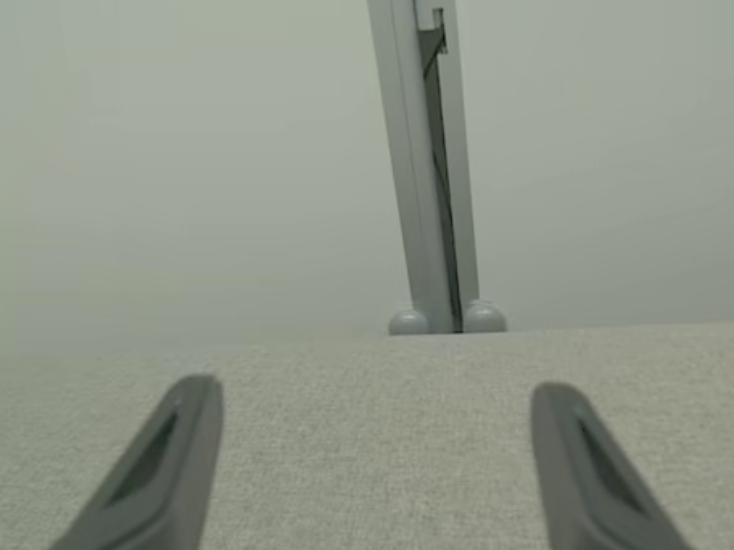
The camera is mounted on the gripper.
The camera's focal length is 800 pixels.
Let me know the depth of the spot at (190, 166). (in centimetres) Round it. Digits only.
72

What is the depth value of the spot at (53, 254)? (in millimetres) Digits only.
791

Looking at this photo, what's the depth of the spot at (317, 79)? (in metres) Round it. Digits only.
0.67

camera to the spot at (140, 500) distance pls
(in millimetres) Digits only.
81

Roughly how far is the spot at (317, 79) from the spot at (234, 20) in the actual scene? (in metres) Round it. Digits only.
0.08

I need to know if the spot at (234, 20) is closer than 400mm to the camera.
no

